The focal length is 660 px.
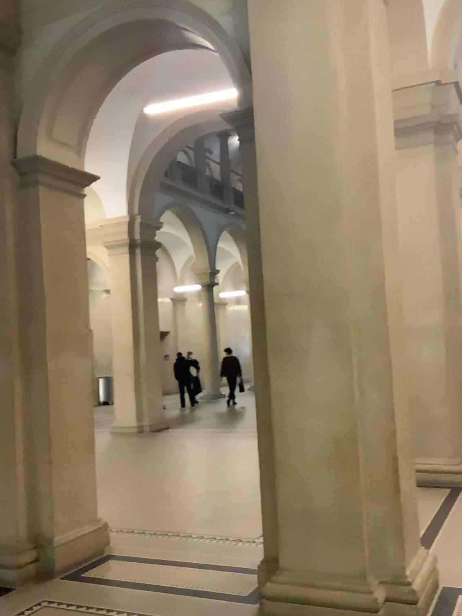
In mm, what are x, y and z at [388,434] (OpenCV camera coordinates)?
(949, 757, 3924)

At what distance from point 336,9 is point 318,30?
20cm

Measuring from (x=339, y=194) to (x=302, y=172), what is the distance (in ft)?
0.88

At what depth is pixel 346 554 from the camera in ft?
12.4

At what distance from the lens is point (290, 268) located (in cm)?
402

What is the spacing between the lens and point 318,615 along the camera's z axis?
3714mm

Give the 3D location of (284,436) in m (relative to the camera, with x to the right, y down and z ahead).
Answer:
(0.33, 0.79, 3.97)

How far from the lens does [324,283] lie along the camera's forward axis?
12.8 feet

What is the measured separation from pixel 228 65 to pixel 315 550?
3151mm

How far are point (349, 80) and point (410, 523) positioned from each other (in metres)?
2.74

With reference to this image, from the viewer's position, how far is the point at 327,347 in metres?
3.87

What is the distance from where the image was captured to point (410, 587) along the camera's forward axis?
388cm

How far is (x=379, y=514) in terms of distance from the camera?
3866 mm

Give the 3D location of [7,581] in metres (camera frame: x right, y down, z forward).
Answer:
(-1.55, 1.91, 4.53)

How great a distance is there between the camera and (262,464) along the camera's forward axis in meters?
4.00

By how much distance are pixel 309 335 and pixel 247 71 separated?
70.4 inches

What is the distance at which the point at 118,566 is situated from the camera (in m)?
4.83
